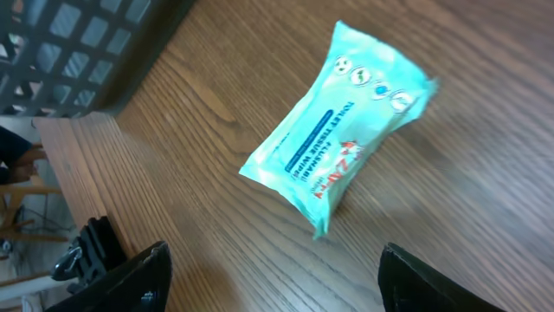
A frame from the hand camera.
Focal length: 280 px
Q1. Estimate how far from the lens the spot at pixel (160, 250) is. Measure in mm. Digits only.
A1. 87

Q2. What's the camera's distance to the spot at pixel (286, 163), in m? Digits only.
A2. 0.188

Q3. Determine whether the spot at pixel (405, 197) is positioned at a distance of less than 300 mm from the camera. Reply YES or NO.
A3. YES.

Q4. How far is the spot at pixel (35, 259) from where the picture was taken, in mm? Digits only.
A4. 2126

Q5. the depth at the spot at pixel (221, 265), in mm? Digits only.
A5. 251

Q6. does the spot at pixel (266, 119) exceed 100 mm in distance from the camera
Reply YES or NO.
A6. YES.

